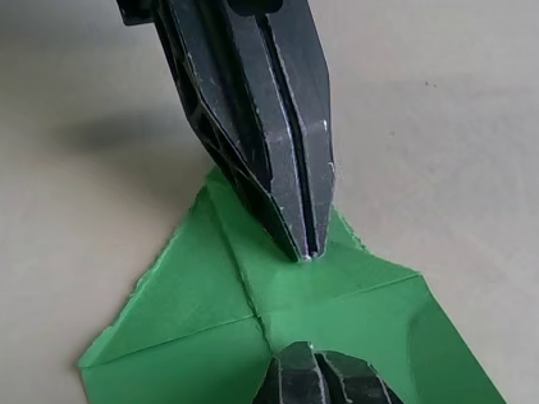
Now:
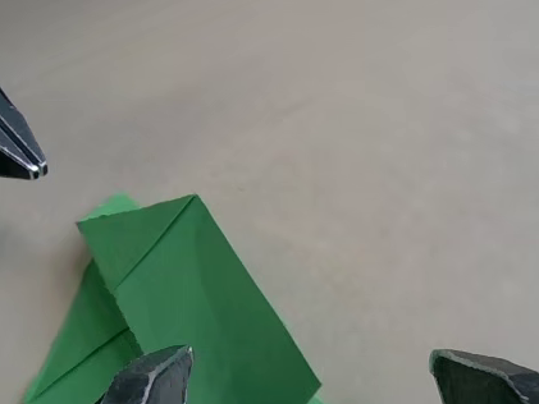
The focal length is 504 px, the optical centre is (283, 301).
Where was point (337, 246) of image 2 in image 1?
out of view
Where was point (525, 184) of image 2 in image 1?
out of view
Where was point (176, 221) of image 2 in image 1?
moved
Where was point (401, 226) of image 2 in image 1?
out of view
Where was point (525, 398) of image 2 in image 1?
on the gripper
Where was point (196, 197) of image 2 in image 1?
moved
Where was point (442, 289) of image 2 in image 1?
out of view
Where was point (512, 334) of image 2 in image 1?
out of view
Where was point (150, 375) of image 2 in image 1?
on the gripper
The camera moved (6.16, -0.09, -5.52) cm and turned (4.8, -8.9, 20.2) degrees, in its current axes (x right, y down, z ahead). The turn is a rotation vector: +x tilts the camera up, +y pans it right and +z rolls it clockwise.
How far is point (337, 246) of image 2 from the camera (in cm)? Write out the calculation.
Same point in image 1: out of view, so can't triangulate
Estimated depth ~ 15.9 cm
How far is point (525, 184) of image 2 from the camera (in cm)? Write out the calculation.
Same point in image 1: out of view, so can't triangulate
Estimated depth ~ 15.2 cm
